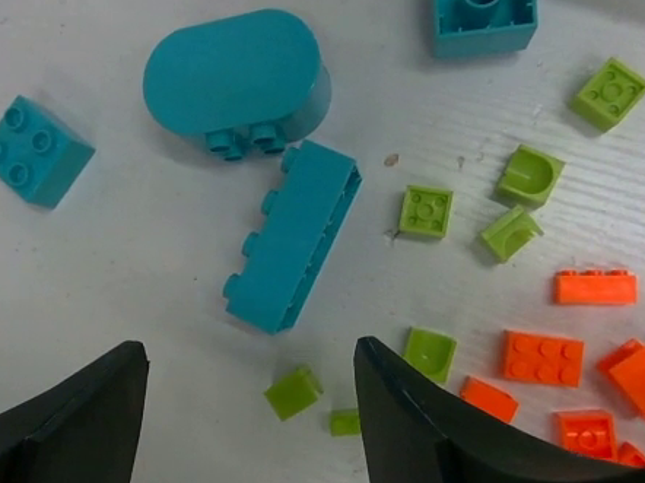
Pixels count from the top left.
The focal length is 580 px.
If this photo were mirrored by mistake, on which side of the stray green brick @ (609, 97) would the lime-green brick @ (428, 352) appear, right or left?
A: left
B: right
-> B
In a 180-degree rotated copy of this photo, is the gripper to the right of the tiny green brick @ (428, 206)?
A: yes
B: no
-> A
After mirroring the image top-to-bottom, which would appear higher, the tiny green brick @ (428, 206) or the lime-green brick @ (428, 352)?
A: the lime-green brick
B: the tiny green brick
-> A
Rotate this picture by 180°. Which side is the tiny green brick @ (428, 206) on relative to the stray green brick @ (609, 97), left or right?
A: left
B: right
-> B
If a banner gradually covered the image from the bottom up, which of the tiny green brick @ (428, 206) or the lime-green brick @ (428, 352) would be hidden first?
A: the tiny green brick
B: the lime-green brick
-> B
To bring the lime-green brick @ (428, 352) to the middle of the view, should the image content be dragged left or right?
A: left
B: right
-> A
